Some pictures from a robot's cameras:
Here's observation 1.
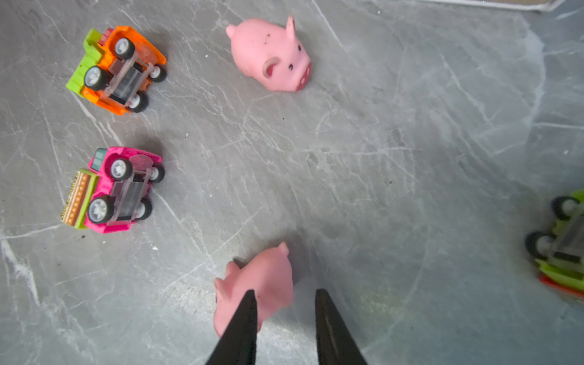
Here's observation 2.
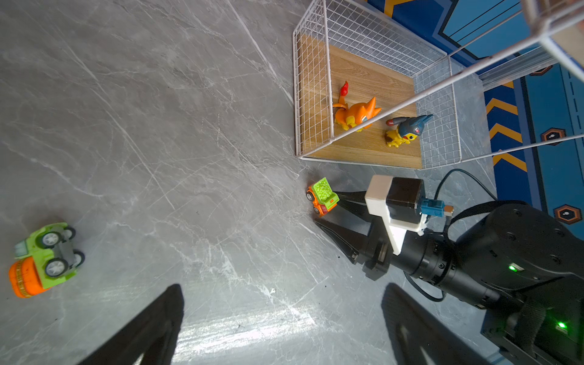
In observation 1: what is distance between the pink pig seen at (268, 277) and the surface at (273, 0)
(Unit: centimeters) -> ~16.3 cm
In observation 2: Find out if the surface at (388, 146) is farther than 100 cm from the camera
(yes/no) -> no
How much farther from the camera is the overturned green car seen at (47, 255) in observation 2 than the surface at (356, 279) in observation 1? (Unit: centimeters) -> 3.7 cm
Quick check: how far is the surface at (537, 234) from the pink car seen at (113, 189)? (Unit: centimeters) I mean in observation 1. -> ~22.5 cm
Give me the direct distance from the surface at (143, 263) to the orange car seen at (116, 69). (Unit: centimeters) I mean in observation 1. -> ~11.0 cm
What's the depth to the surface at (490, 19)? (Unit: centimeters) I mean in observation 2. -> ~50.6 cm
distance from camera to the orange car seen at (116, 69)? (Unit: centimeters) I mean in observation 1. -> ~12.4 cm
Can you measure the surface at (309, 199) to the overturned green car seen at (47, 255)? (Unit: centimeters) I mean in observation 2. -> ~27.3 cm
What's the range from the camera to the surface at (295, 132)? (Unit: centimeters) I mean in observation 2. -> ~31.3 cm
